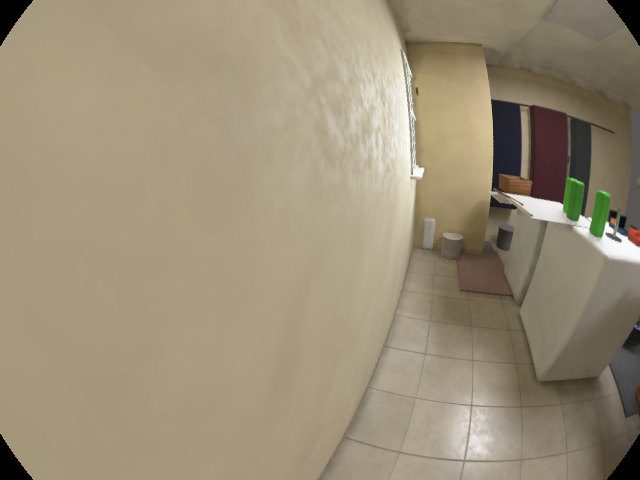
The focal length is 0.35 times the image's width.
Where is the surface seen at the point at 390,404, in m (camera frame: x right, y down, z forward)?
(0.399, 0.932, 0.996)

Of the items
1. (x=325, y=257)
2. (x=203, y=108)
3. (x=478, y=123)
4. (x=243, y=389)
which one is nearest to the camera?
(x=203, y=108)

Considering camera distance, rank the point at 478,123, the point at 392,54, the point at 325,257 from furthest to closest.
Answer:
the point at 478,123 → the point at 392,54 → the point at 325,257

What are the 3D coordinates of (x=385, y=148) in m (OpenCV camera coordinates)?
(0.244, -0.340, 0.767)

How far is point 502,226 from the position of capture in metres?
2.45

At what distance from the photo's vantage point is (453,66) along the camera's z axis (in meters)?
1.69

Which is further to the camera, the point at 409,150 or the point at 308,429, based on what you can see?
the point at 409,150

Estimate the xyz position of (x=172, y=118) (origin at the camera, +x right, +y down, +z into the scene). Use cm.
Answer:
(-11.1, -9.2, 12.7)

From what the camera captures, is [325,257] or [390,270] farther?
[390,270]

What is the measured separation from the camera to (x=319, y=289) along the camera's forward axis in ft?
1.26

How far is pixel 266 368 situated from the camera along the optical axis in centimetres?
26.4

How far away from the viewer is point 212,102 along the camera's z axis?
15.5 centimetres

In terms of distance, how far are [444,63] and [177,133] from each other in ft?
9.60

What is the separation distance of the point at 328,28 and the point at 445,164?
2.44m

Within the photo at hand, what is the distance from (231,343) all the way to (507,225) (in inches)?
142.21

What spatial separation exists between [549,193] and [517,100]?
1382 millimetres

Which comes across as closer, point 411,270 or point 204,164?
point 204,164

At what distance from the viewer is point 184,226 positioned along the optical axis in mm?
155

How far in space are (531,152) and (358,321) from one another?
341.8 centimetres

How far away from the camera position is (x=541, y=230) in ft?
3.92

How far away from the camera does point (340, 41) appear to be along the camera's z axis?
356 millimetres

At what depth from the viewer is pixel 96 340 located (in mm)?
87

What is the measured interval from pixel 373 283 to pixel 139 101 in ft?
2.58
